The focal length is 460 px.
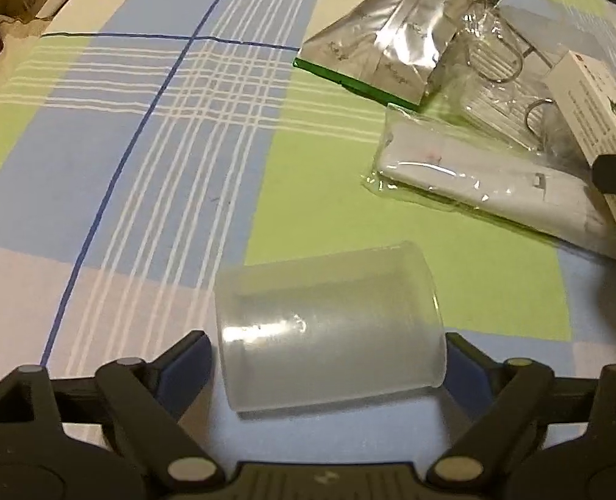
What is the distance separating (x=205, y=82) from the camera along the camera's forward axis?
24.9 centimetres

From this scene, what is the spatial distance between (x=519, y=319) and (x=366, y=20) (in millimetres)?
189

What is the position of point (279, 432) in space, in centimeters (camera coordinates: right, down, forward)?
(-1.1, 6.6, 15.4)

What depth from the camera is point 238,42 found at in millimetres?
271

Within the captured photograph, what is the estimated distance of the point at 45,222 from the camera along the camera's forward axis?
7.58 inches

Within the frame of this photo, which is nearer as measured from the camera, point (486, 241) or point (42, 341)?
point (42, 341)

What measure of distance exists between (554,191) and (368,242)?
3.81 inches

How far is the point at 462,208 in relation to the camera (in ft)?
0.696

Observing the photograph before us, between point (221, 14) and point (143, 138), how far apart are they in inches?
5.06

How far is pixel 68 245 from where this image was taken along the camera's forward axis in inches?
7.38

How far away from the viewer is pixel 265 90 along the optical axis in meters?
0.247

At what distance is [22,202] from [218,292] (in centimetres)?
13.0

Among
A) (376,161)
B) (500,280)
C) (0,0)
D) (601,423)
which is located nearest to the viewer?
(601,423)

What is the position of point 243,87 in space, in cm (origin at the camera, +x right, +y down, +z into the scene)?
(-3.8, -9.3, 24.8)

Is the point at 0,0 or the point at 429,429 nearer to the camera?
the point at 429,429

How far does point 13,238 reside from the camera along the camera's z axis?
18.7cm

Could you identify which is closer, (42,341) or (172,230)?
(42,341)

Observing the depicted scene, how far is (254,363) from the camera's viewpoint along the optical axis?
13.9 centimetres

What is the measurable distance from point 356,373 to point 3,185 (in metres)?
0.202

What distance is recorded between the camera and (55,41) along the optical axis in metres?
0.268

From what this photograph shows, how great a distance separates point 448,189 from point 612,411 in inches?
5.86

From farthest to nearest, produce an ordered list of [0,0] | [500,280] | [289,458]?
[0,0], [500,280], [289,458]

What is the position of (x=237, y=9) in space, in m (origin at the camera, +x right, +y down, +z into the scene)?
(-0.052, -0.172, 0.291)
